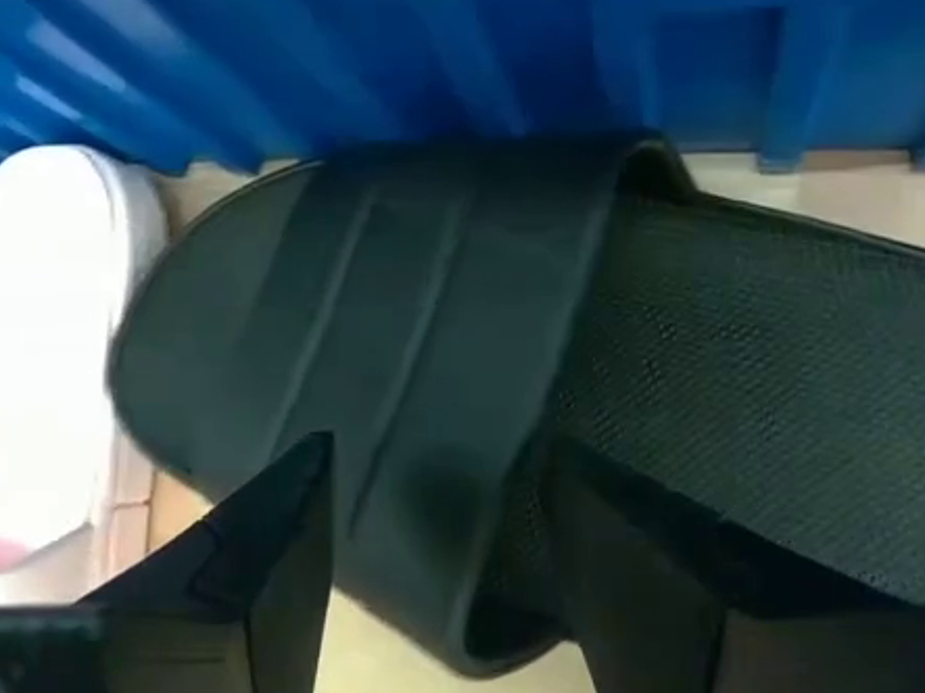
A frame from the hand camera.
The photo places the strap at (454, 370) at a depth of 5 in.
